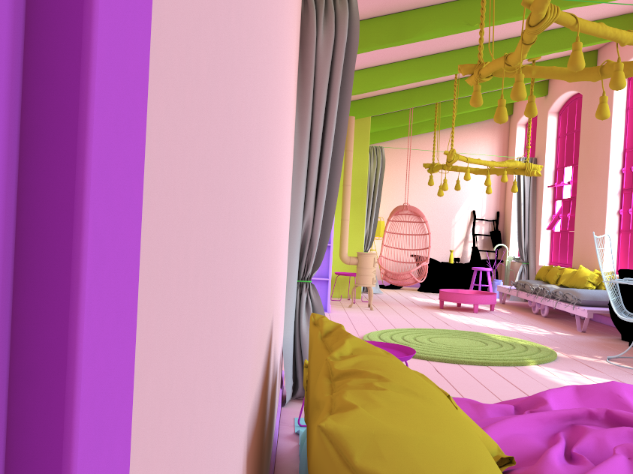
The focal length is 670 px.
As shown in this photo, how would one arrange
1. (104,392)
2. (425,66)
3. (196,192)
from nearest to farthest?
(104,392)
(196,192)
(425,66)

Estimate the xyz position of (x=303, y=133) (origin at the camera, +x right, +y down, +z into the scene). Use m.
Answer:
(-0.09, -0.68, 4.43)

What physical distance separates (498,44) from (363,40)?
9.21 ft

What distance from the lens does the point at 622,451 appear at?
86.8 inches

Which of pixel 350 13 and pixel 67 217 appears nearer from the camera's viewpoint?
pixel 67 217

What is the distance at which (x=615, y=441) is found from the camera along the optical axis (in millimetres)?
2387

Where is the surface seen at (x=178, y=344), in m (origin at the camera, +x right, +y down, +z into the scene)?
(-0.09, 0.07, 0.43)

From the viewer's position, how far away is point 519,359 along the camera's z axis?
5958 mm

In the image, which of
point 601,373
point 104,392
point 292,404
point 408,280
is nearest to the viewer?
point 104,392

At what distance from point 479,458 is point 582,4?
5.88 metres

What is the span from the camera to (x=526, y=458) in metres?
2.29

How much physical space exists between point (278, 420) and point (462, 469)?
2202mm

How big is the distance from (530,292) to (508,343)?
12.0 ft

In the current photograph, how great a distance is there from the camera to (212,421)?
25.5 inches

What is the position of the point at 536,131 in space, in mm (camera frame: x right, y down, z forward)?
(4420, -2119, 13464)

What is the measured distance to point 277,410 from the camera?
3.59 meters

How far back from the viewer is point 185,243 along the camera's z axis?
44 cm

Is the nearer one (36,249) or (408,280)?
(36,249)

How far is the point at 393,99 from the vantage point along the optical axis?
10.3 m

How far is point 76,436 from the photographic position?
22cm

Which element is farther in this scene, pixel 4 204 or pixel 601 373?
pixel 601 373

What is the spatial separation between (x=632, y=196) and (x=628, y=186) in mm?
217

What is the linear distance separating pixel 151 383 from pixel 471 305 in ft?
36.6
